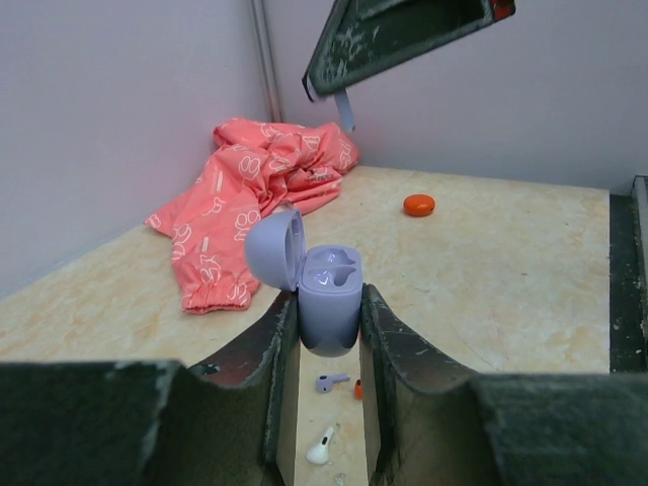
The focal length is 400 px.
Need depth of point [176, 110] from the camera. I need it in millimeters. 734 mm.
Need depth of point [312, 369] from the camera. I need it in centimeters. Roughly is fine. Depth: 38 cm.
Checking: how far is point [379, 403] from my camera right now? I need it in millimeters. The depth is 84 mm.
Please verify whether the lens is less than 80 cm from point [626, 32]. yes
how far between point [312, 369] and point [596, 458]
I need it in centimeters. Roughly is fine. About 36 cm.
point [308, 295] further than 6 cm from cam yes
